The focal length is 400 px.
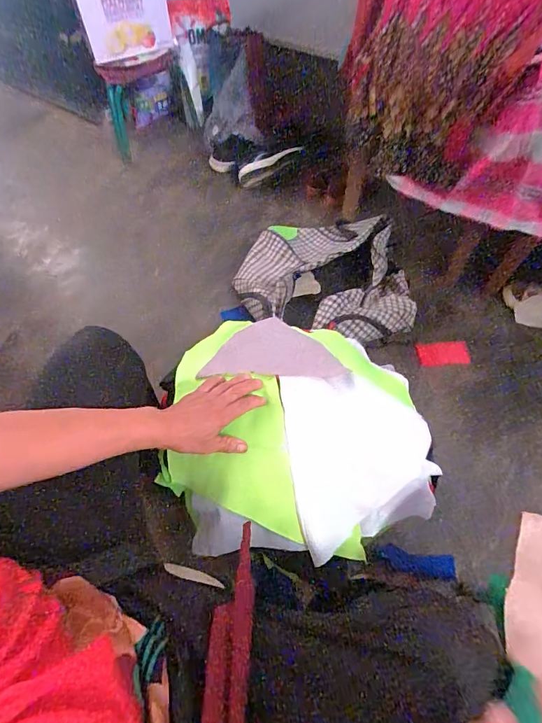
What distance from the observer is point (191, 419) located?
53.2cm

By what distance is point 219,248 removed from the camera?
4.986 feet

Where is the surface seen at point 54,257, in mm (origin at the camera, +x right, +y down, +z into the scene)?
(-678, -325, 1206)

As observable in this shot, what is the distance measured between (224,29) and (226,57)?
0.122 meters

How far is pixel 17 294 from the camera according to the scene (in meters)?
1.186

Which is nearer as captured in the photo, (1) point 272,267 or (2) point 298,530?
(2) point 298,530

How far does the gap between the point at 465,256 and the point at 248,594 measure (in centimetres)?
95.1

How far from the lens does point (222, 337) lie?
680 mm

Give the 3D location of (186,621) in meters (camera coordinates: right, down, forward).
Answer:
(-0.079, 0.238, 0.375)

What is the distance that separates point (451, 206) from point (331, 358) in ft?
2.013

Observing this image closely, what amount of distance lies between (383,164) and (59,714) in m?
1.155

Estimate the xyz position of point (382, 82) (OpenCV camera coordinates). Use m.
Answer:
(0.247, -0.624, 0.881)

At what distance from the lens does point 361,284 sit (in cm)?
107.9

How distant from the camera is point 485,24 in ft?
2.411

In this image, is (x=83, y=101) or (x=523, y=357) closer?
(x=523, y=357)

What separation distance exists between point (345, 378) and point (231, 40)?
4.662 ft

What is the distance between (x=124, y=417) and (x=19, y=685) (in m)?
0.282

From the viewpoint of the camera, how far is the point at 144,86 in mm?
1302

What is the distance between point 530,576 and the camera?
419mm

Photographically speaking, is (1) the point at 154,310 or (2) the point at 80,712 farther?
(1) the point at 154,310

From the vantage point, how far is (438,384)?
1.010m

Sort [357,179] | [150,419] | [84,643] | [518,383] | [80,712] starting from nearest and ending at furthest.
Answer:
[80,712], [84,643], [150,419], [518,383], [357,179]

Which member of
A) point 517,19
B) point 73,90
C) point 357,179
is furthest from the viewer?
point 73,90
